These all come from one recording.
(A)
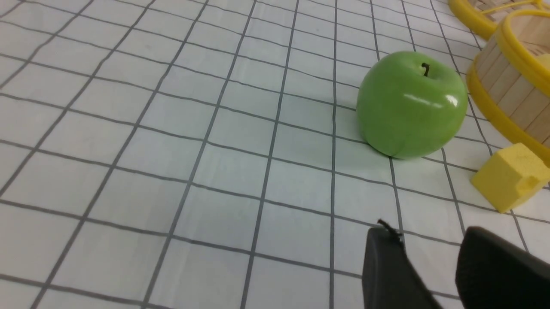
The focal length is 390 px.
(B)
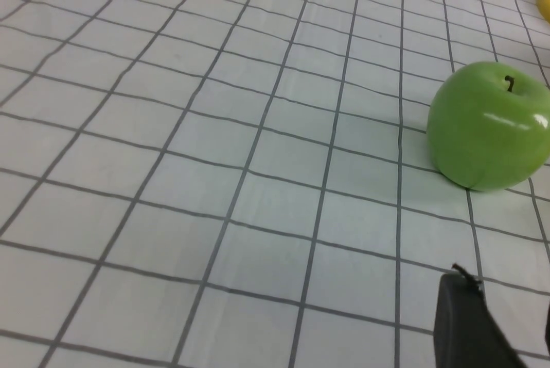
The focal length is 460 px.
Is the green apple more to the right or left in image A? right
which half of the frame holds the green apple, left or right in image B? right
